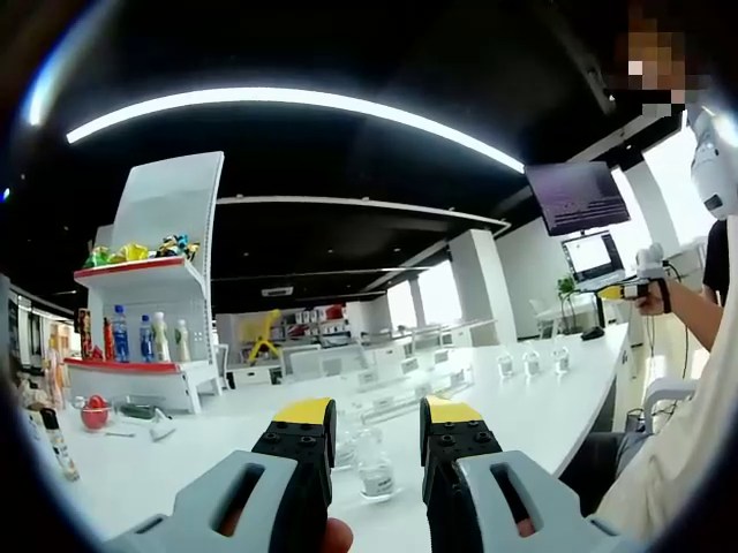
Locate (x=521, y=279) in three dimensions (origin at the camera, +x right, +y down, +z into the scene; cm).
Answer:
(333.1, -4.4, 490.6)

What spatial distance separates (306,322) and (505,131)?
18.688 feet

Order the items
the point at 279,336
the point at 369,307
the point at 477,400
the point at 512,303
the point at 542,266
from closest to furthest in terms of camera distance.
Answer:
the point at 477,400
the point at 542,266
the point at 512,303
the point at 279,336
the point at 369,307

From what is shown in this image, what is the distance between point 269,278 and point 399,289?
316.9cm

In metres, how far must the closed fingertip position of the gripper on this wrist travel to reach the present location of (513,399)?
0.453

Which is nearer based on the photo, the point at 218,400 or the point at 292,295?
the point at 218,400

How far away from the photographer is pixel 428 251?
5.750m

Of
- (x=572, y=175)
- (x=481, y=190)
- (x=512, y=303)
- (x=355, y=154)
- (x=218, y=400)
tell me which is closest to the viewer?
(x=218, y=400)

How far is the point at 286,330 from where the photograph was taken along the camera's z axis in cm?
572.1

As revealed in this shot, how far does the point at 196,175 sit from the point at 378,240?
3.925 metres

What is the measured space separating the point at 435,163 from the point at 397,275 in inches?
142.30

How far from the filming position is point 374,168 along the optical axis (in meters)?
2.878

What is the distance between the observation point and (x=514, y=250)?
5.049 m

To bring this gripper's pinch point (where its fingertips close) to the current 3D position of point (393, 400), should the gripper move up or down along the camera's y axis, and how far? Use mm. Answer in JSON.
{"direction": "down", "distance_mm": 224}

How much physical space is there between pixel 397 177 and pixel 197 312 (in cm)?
292.8

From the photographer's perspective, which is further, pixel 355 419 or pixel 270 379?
pixel 270 379

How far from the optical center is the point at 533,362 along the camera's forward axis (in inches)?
20.23

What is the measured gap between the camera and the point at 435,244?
5489 mm

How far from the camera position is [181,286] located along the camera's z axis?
31.64 inches

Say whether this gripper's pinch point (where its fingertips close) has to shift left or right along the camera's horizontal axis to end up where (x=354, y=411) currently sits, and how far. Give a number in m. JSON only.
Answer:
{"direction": "left", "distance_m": 0.047}

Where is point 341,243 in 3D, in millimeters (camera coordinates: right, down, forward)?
(-662, -719, 4602)

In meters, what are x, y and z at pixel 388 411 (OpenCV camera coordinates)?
(0.026, 0.297, 0.499)

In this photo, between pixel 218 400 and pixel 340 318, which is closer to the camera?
pixel 218 400

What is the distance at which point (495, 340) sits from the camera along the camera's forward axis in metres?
4.078

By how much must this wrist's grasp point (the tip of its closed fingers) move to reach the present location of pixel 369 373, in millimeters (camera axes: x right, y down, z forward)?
(-14, 174, 440)

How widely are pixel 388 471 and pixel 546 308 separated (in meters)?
3.163

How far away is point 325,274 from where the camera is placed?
5881 millimetres
